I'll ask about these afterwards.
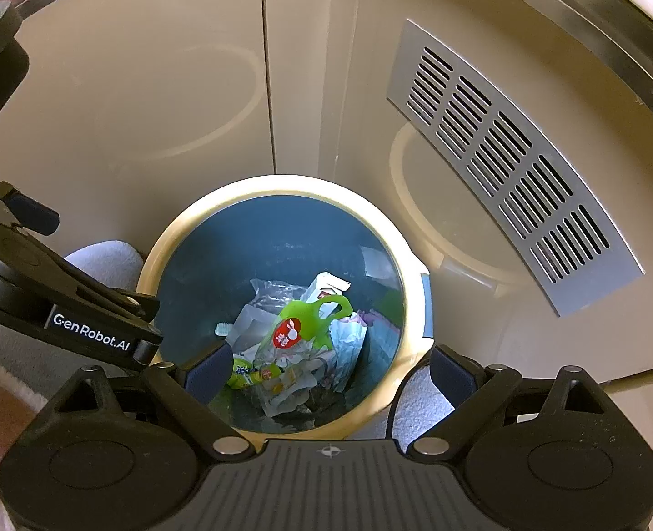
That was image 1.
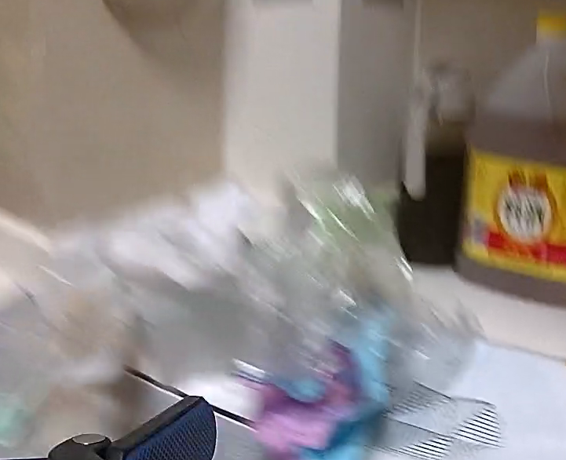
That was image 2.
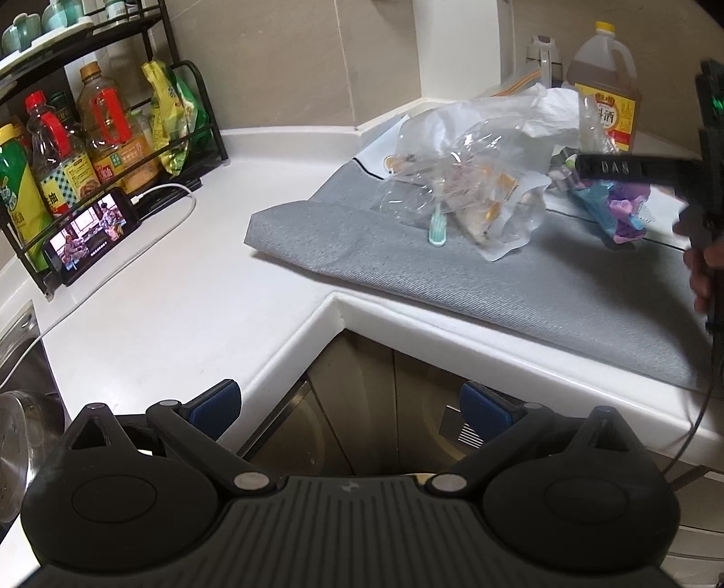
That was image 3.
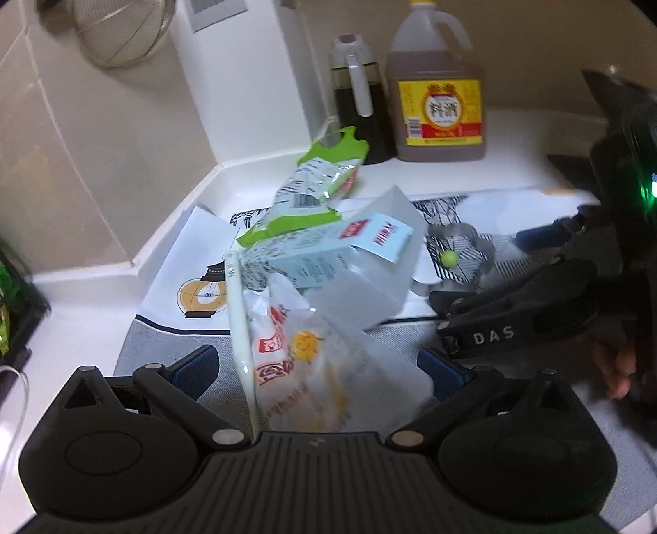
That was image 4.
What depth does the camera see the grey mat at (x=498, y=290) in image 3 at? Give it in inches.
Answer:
Estimated at 8.6 in.
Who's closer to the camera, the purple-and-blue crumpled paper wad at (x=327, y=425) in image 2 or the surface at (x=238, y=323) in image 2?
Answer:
That's the purple-and-blue crumpled paper wad at (x=327, y=425) in image 2.
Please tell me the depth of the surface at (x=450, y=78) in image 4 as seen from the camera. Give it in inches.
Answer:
Somewhere near 12.3 in.
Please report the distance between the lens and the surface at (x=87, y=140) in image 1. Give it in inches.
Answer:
The surface at (x=87, y=140) in image 1 sits about 9.4 in away.
